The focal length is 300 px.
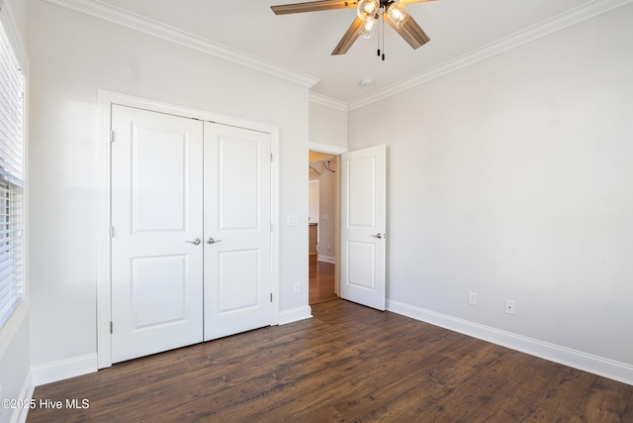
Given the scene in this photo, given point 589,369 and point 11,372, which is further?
point 589,369

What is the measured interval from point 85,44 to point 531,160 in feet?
12.4

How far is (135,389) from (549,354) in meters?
3.23

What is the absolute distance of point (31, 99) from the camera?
2.10 meters

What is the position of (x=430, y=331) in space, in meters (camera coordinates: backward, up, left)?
(-3.16, -1.25, -1.20)

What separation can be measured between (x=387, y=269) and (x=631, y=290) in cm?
221

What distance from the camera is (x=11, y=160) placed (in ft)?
5.82

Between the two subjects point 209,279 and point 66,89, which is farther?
point 209,279

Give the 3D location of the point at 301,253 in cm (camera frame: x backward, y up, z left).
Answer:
(-352, -49, 18)

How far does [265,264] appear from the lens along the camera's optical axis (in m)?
3.22

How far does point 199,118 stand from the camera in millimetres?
2795

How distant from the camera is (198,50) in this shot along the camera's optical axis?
2811mm

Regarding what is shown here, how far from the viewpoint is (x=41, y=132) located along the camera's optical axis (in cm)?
212

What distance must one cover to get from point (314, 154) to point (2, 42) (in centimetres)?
557

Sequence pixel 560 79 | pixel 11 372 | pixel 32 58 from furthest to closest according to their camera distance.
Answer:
1. pixel 560 79
2. pixel 32 58
3. pixel 11 372

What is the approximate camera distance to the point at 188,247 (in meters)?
2.72

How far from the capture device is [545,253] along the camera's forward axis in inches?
102

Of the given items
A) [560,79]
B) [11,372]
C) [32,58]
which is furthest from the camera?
[560,79]

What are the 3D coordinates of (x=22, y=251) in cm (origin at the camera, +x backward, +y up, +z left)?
(-197, -26, 193)

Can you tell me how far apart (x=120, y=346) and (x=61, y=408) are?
57 centimetres

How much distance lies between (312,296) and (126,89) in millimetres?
3341

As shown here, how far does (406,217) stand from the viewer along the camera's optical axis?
3.68 m
